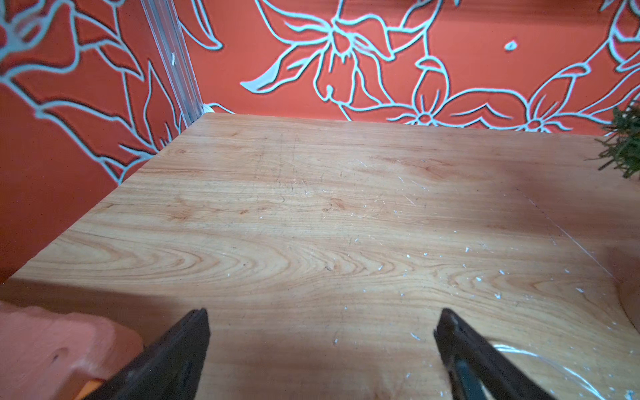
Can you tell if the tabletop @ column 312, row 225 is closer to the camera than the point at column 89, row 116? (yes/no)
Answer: Yes.
